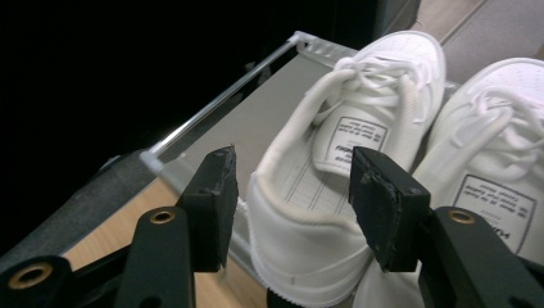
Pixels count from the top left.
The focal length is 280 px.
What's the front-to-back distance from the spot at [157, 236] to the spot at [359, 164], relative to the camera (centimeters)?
3.3 cm

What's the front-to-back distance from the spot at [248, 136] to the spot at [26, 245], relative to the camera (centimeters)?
91.0 cm

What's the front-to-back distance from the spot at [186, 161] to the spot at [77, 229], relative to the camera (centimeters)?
93.6 cm

